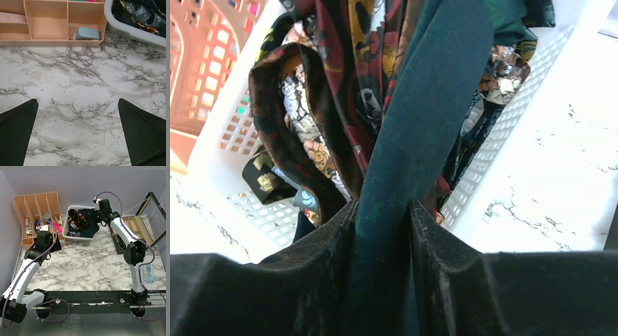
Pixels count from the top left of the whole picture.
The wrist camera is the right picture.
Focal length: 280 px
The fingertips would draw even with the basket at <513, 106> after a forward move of 11.7 cm.
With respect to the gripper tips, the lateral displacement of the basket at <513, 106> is 11.0 cm to the right.
